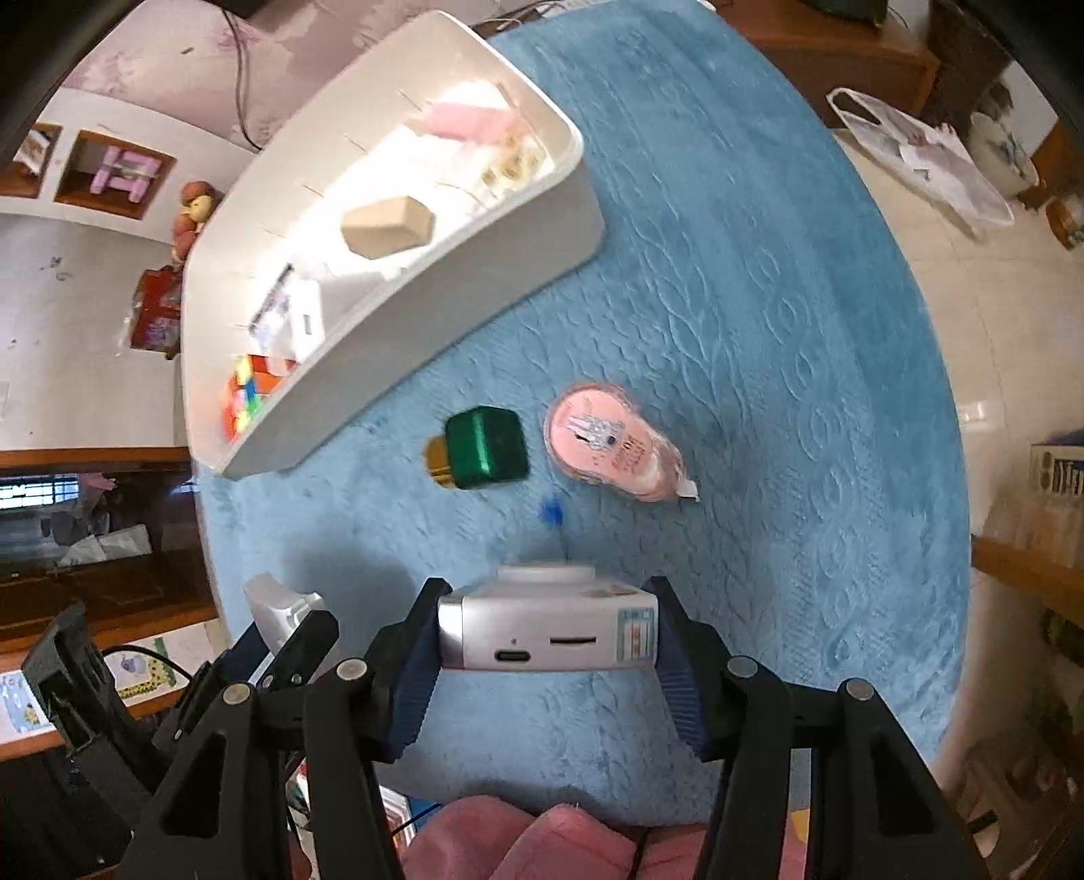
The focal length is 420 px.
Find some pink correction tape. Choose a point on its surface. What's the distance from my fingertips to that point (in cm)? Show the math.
Where the fingertips would meet: pixel (552, 593), depth ≈ 12.9 cm
Pink correction tape: pixel (596, 435), depth ≈ 18.8 cm
Forward = object depth - fingertip depth = 18.8 - 12.9 = 5.9 cm
Right of the fingertips ≈ 2.0 cm
Down from the fingertips ≈ -5.6 cm
Straight-line distance = sqrt(forward^2 + right^2 + down^2) = sqrt(5.9^2 + 2.0^2 + (-5.6)^2) = 8.4 cm
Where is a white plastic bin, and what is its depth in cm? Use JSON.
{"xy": [543, 230], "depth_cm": 15.7}
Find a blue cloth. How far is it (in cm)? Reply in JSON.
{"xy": [751, 300], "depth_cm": 17.4}
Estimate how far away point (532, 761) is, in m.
0.227
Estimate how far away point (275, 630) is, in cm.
14.3
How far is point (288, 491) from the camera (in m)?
0.296
